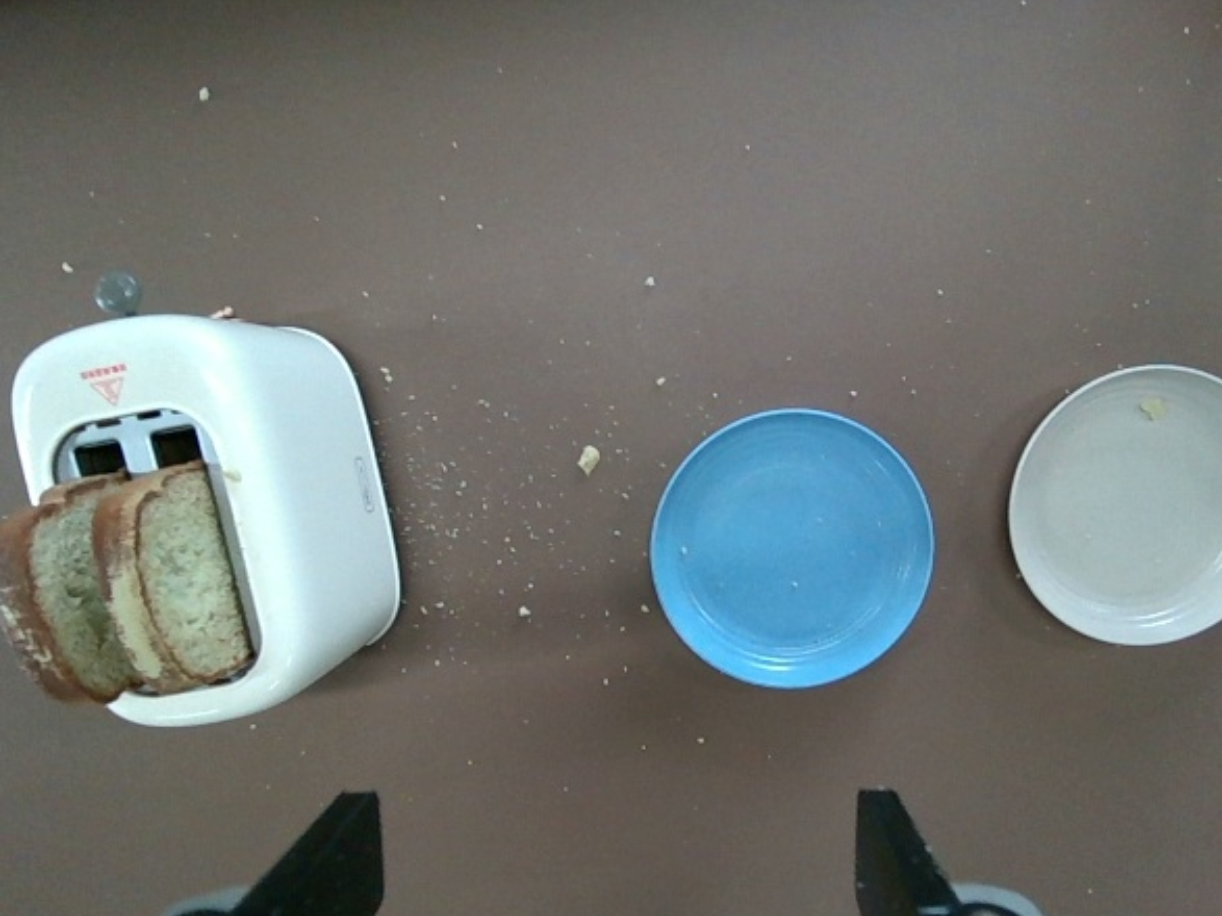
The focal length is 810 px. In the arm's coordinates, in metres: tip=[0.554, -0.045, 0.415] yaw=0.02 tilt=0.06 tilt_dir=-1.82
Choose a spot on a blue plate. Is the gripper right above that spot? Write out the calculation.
Blue plate: at (794, 536)
Where the gripper would land: (668, 505)
Offset right in the picture ≈ 0.088 m
Offset up in the picture ≈ -0.027 m
Picture right, in the arm's axes = (cos(yaw), sin(yaw)) = (cos(0.02), sin(0.02)) = (1.000, 0.020)
Picture up, in the arm's axes = (-sin(yaw), cos(yaw)) = (-0.020, 1.000)
Move = offset right · picture right + offset up · picture up = 0.088 · (1.000, 0.020) + (-0.027) · (-0.020, 1.000) = (0.089, -0.025) m
Goal = tip + move = (0.554, -0.045) + (0.089, -0.025) = (0.643, -0.070) m
Length of the move = √(0.089² + (-0.025)²) = 0.092 m
Lined up (within 0.02 m)? 0.092 ≥ 0.02, so no
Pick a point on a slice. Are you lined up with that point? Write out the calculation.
Slice: at (159, 546)
Where the gripper would land: (668, 505)
Offset right in the picture ≈ -0.234 m
Offset up in the picture ≈ 0.014 m (measured in the arm's xy plane; from this camera angle, the point appears below the landing spot)
Picture right, in the arm's axes = (cos(yaw), sin(yaw)) = (cos(0.02), sin(0.02)) = (1.000, 0.020)
Picture up, in the arm's axes = (-sin(yaw), cos(yaw)) = (-0.020, 1.000)
Move = offset right · picture right + offset up · picture up = -0.234 · (1.000, 0.020) + 0.014 · (-0.020, 1.000) = (-0.234, 0.009) m
Goal = tip + move = (0.554, -0.045) + (-0.234, 0.009) = (0.320, -0.036) m
Length of the move = √((-0.234)² + 0.009²) = 0.234 m
Lined up (within 0.02 m)? 0.234 ≥ 0.02, so no
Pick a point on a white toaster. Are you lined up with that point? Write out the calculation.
White toaster: at (140, 394)
Where the gripper would land: (668, 505)
Offset right in the picture ≈ -0.268 m
Offset up in the picture ≈ 0.083 m
Picture right, in the arm's axes = (cos(yaw), sin(yaw)) = (cos(0.02), sin(0.02)) = (1.000, 0.020)
Picture up, in the arm's axes = (-sin(yaw), cos(yaw)) = (-0.020, 1.000)
Move = offset right · picture right + offset up · picture up = -0.268 · (1.000, 0.020) + 0.083 · (-0.020, 1.000) = (-0.270, 0.078) m
Goal = tip + move = (0.554, -0.045) + (-0.270, 0.078) = (0.284, 0.033) m
Length of the move = √((-0.270)² + 0.078²) = 0.281 m
Lined up (within 0.02 m)? 0.281 ≥ 0.02, so no
